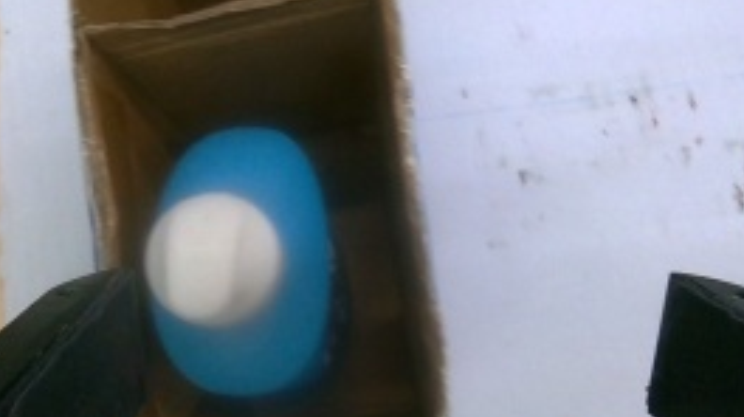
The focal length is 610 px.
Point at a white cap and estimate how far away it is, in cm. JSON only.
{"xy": [215, 249], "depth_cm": 14.0}
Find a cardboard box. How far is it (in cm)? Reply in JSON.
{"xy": [238, 26], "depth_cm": 19.5}
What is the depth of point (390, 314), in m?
0.331
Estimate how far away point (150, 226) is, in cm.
21.7
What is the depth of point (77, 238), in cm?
36.2
